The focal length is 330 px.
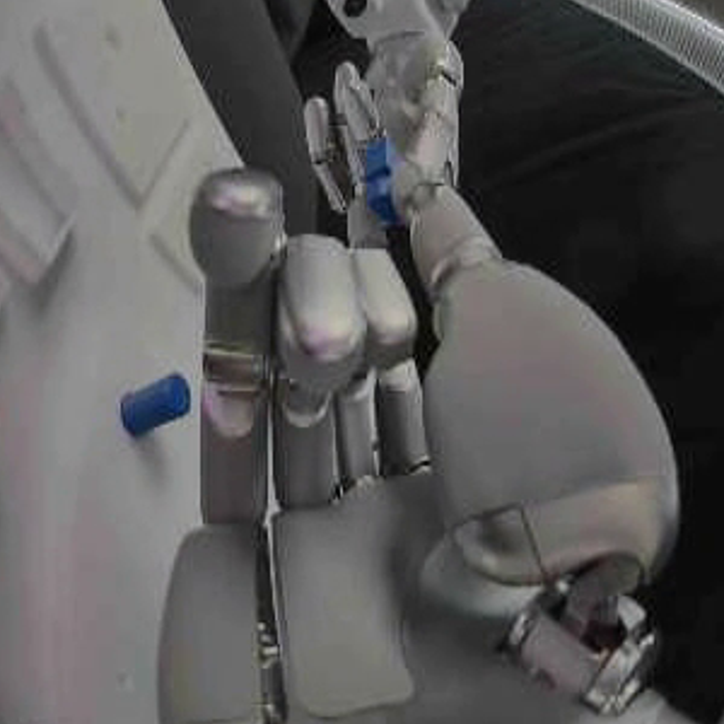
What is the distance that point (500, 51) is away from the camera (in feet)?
3.823

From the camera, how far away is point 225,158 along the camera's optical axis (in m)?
0.300

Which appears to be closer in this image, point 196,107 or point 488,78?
point 196,107

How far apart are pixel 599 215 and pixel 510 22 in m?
1.313

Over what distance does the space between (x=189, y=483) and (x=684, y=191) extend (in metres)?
1.227

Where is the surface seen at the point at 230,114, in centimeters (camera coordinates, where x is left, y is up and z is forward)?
(16.7, 22.0, 32.6)

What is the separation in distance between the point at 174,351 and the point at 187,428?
0.134 feet

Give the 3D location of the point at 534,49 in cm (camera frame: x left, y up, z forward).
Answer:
(-78.6, 119.0, 108.2)

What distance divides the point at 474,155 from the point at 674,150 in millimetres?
742

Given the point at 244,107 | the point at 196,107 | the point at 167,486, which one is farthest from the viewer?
the point at 244,107

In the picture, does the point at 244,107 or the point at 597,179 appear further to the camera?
the point at 597,179

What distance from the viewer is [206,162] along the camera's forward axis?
0.265 m

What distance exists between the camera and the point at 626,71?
32.58 inches

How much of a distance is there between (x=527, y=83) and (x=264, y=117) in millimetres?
1211

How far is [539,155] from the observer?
2.846ft

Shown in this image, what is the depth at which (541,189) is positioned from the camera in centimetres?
82.4

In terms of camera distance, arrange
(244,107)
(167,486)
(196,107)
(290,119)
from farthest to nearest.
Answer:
(290,119) → (244,107) → (196,107) → (167,486)

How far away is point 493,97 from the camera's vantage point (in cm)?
105.6

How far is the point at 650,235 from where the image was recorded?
2.037 feet

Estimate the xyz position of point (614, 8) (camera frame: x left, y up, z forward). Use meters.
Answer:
(-1.288, 1.484, 0.909)

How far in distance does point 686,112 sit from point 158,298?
158.5cm

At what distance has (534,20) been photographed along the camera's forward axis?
1190mm

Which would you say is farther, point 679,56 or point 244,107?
point 679,56
